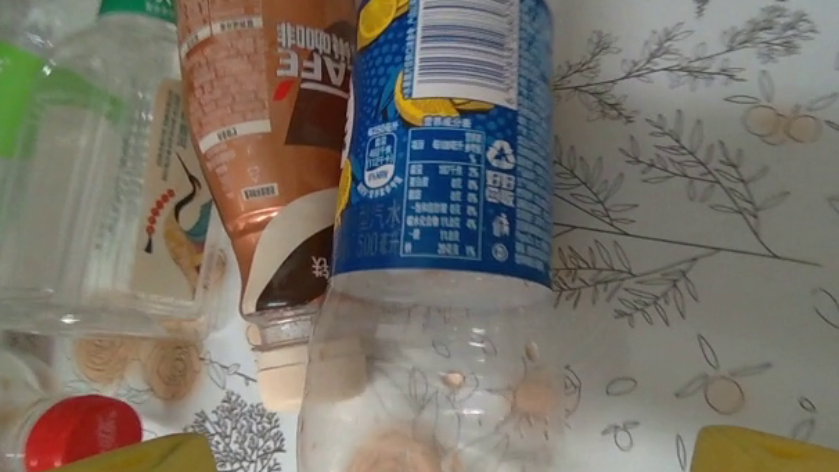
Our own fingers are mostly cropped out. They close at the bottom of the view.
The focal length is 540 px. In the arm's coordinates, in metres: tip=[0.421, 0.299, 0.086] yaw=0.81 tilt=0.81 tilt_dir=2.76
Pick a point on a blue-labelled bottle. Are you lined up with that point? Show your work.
Blue-labelled bottle: pixel (450, 125)
Spot straight below the gripper: (539, 438)
Offset right in the picture: about -0.002 m
Offset up in the picture: about 0.069 m
Picture right, in the arm's axes = (cos(yaw), sin(yaw)) = (cos(0.81), sin(0.81)) = (0.689, 0.724)
Picture up, in the arm's axes = (-sin(yaw), cos(yaw)) = (-0.724, 0.689)
Move = offset right * picture right + offset up * picture up = -0.002 * (0.689, 0.724) + 0.069 * (-0.724, 0.689) = (-0.051, 0.046) m
Target = tip + move = (0.421, 0.299) + (-0.051, 0.046) = (0.370, 0.345) m
Length of the move = sqrt((-0.051)^2 + 0.046^2) = 0.069 m
Lined up (within 0.02 m)? 0.069 >= 0.02, so no
